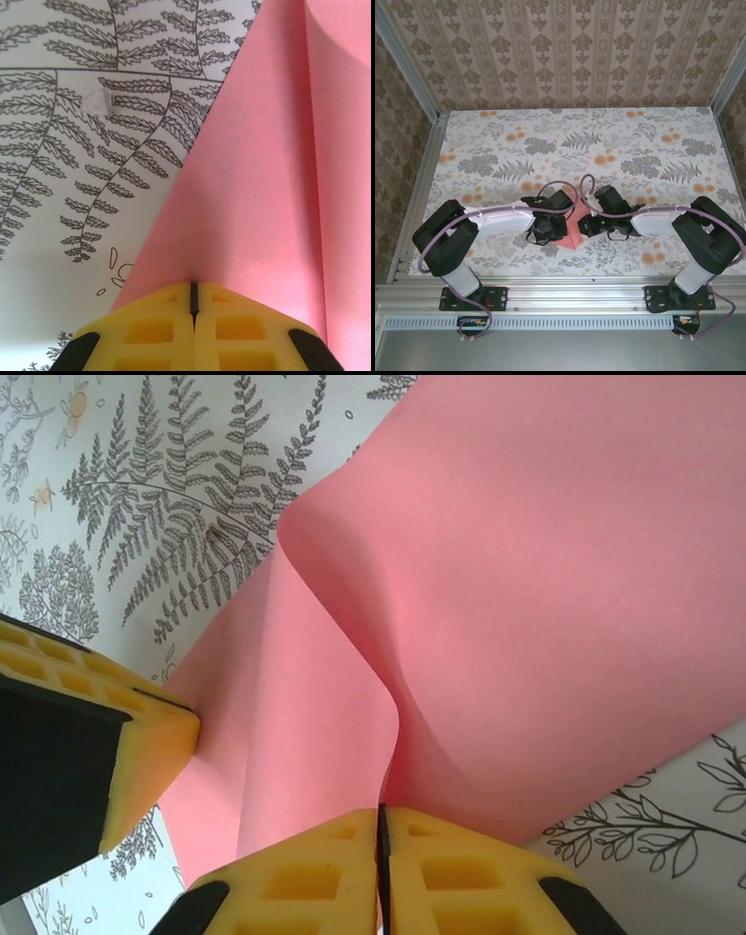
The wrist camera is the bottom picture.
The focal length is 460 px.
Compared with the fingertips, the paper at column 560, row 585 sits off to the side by 1.3 inches right.
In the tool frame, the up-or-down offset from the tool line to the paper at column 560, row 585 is 1.9 inches up.
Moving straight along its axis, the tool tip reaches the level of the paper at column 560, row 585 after 0.6 inches.
